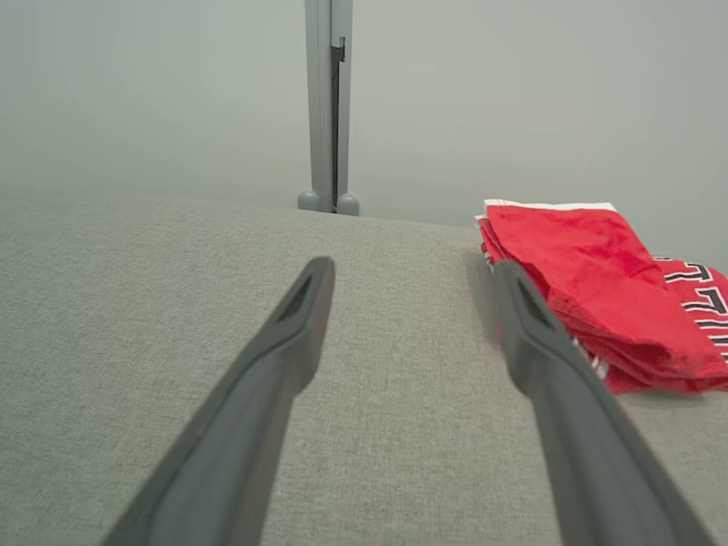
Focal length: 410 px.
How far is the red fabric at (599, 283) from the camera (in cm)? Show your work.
Real size: about 18.2 cm
Opposite edges: (529, 207), (697, 391)
Size in pixels = sqrt((697 - 529)^2 + (391 - 207)^2) = 249 px
Distance = focal length * real size / size in pixels = 410 * 18.2 / 249 = 30.0 cm
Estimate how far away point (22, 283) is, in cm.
29.0
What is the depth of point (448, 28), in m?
0.58
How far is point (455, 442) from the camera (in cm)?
23.2
